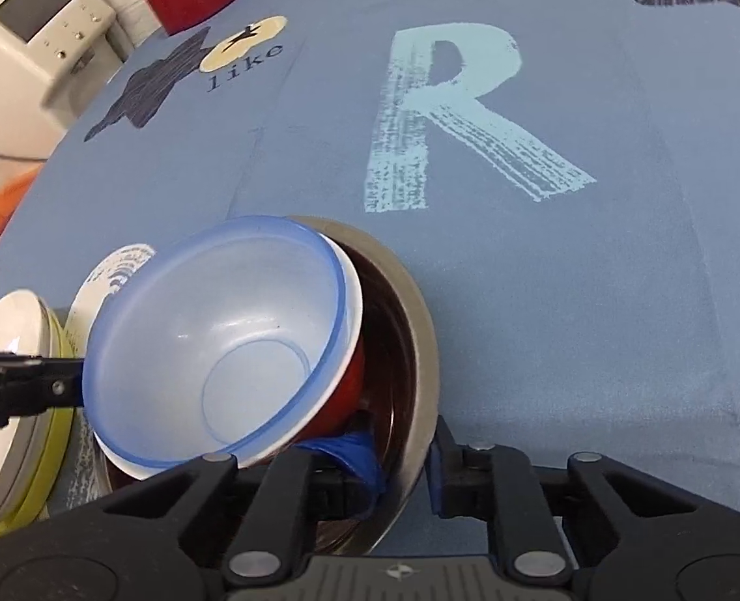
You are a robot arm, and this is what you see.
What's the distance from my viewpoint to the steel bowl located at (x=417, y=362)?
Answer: 0.125 m
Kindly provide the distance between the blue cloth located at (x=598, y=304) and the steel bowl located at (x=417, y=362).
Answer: 0.092 m
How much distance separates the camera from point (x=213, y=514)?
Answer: 0.074 m
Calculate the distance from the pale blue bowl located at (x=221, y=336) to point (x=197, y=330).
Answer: 0.009 m
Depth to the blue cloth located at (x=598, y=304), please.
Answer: 0.175 m
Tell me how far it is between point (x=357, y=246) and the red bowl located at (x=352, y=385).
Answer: 0.050 m
